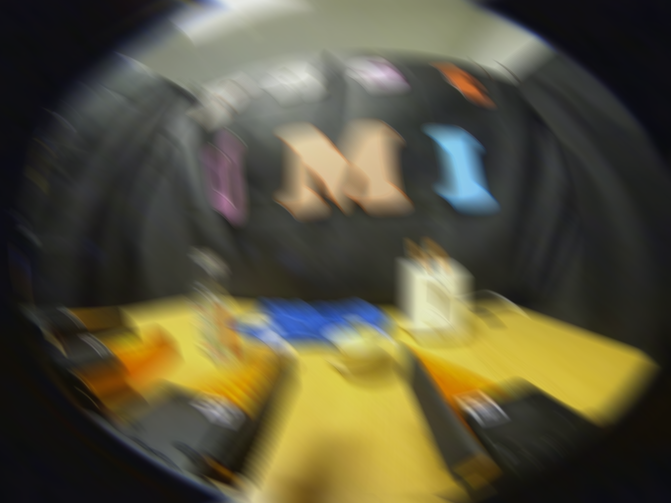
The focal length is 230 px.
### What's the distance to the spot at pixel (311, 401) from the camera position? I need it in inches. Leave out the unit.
8.8

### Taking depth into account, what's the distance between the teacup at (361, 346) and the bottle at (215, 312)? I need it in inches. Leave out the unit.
8.9

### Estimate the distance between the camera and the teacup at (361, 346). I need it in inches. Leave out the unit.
11.1

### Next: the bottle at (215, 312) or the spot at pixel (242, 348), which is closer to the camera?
bottle at (215, 312)

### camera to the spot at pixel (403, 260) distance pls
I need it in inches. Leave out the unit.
25.8

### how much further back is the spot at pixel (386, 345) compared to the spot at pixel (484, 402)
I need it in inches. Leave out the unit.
9.0

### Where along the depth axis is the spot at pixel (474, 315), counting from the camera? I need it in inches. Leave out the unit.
21.3

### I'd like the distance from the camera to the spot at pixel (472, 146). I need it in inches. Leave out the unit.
23.5

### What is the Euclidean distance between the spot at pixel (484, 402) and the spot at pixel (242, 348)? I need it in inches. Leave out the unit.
17.1

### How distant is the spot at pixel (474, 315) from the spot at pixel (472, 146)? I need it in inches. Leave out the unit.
25.4

